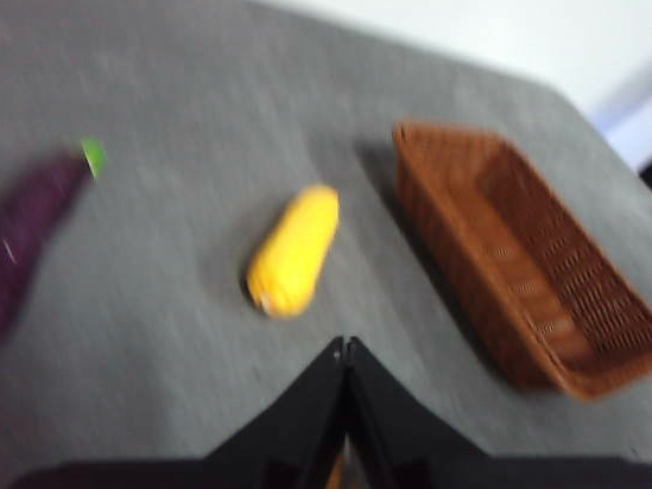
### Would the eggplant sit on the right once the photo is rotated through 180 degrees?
Yes

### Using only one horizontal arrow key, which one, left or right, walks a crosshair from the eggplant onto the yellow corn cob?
Right

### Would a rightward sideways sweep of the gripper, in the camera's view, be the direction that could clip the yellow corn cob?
No

